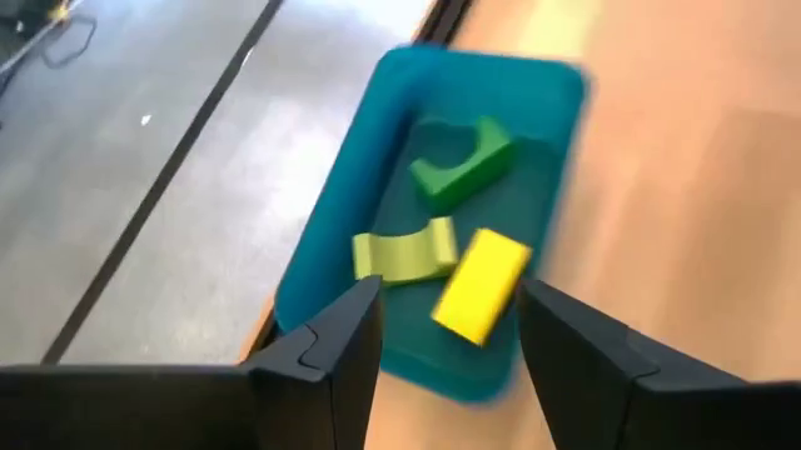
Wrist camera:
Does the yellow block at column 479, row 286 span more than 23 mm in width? yes
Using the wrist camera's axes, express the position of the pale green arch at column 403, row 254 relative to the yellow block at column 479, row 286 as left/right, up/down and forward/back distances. left: 41 mm / up: 16 mm / forward: 33 mm
